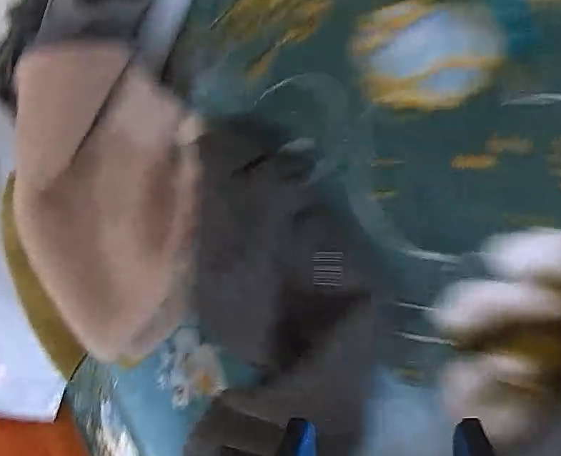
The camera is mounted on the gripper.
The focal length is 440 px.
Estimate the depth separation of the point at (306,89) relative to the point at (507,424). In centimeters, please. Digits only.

10.8

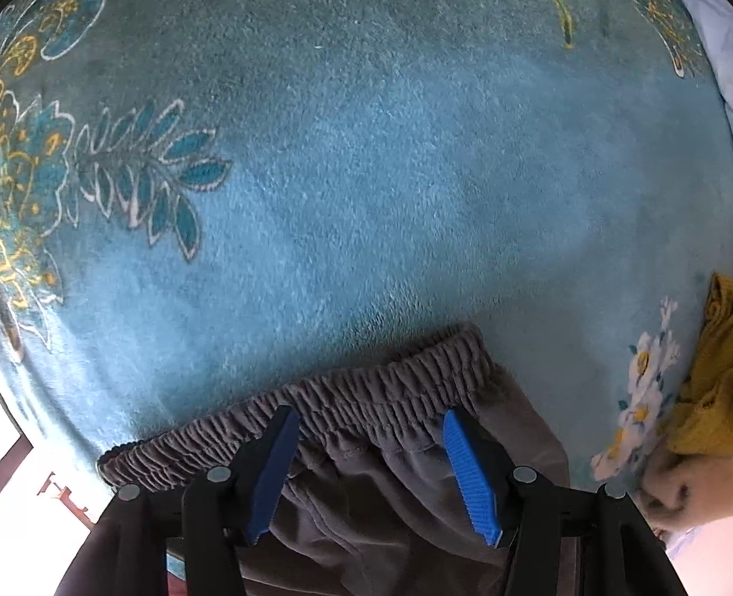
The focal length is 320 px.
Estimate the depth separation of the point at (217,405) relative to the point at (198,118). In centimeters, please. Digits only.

3.3

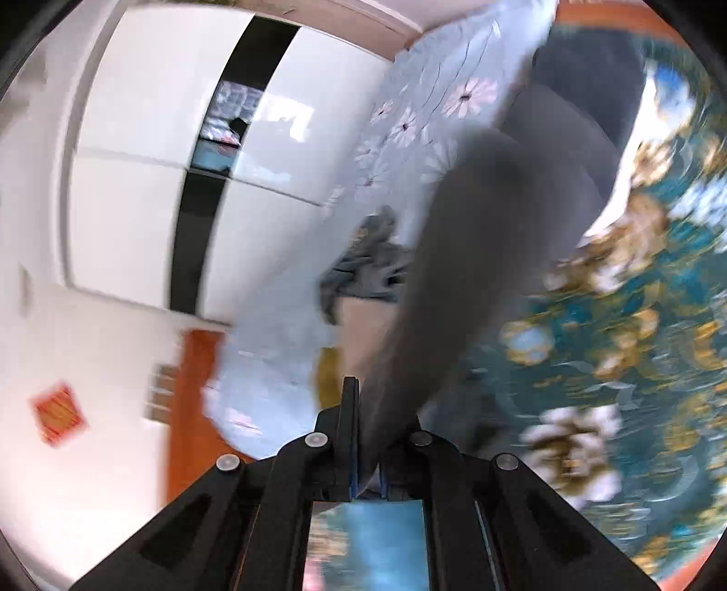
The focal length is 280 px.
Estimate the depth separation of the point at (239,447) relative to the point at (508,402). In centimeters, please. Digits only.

73.7

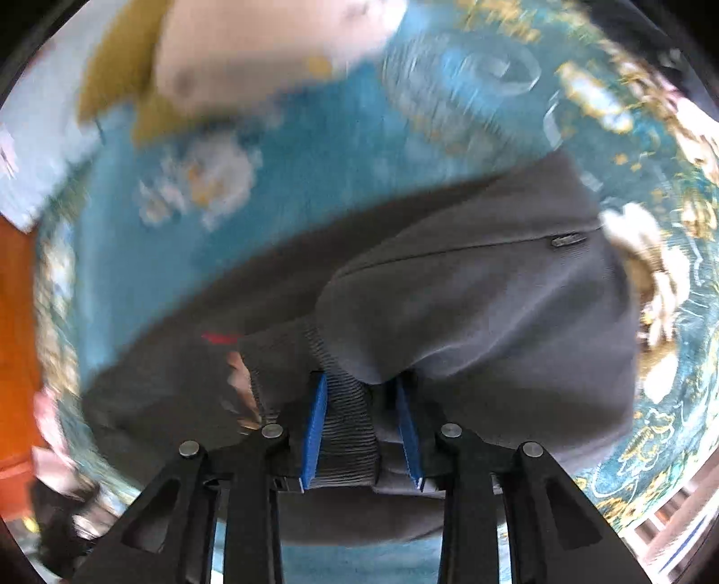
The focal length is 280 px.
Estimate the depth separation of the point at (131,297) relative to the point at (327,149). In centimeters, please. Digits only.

5.6

